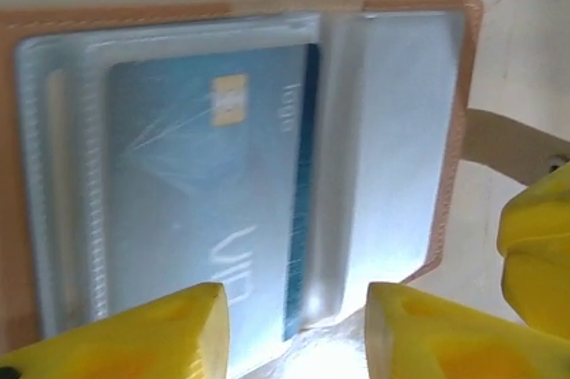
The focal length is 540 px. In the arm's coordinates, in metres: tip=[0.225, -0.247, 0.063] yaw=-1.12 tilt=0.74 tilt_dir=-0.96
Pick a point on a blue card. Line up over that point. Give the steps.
Blue card: pixel (208, 178)
Spot straight below the gripper: (196, 236)
Offset right in the image ~ 0.004 m
Offset up in the image ~ 0.013 m
Image right, in the arm's axes = (cos(yaw), sin(yaw)) = (cos(-1.12), sin(-1.12)) = (0.436, -0.900)
Image up, in the arm's axes = (-sin(yaw), cos(yaw)) = (0.900, 0.436)
Move = offset right * image right + offset up * image up = 0.004 * (0.436, -0.900) + 0.013 * (0.900, 0.436) = (0.013, 0.002) m
New position = tip + move = (0.225, -0.247) + (0.013, 0.002) = (0.238, -0.245) m
Distance to move = sqrt(0.013**2 + 0.002**2) = 0.013 m
Already lined up (within 0.02 m)? 0.013 < 0.02, so yes
